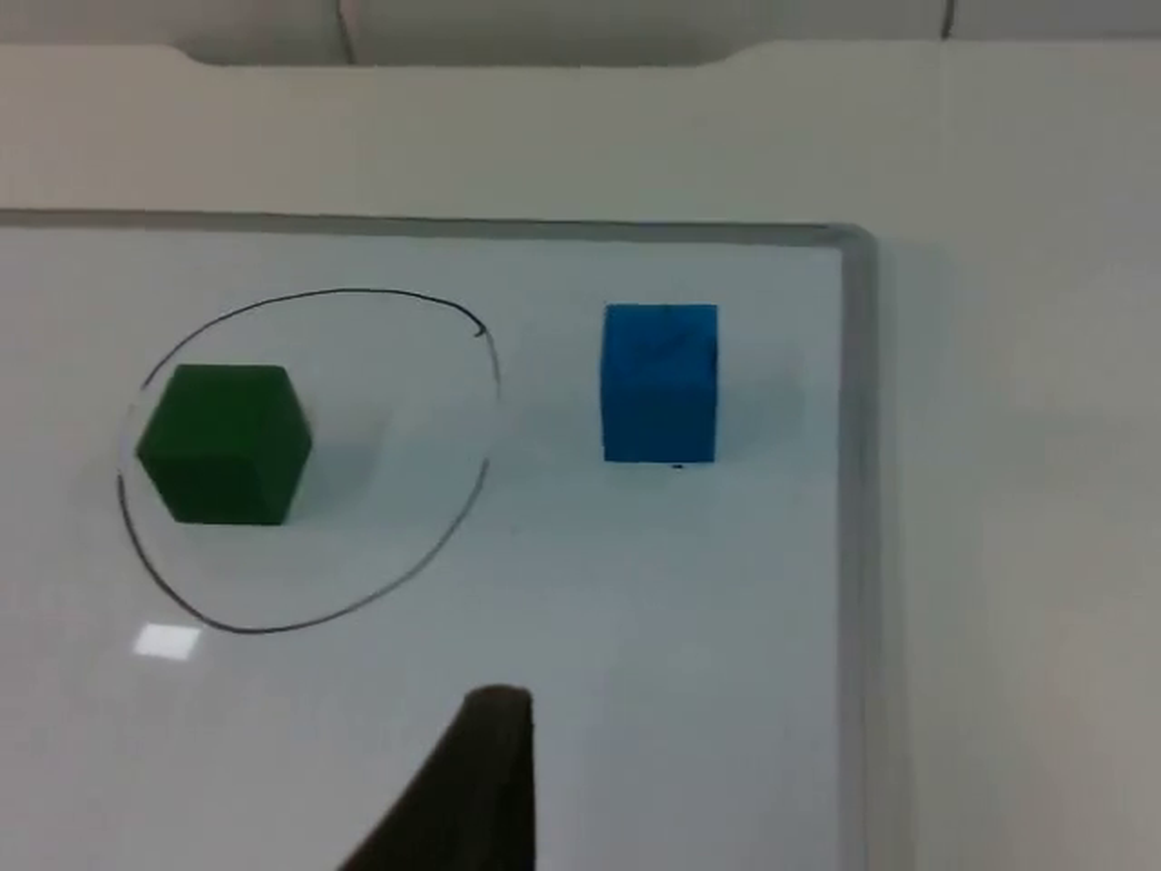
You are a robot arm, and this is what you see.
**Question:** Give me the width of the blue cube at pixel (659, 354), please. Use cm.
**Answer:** 4.6 centimeters.

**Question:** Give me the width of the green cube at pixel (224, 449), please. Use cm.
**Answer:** 7.3 centimeters.

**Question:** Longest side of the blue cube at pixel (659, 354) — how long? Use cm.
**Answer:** 6.7 centimeters.

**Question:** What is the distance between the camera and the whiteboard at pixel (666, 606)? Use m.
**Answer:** 0.433 meters.

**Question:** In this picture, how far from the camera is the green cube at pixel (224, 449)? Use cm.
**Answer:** 44.2 centimeters.

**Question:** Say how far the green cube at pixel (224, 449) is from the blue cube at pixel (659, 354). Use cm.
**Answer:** 17.9 centimeters.

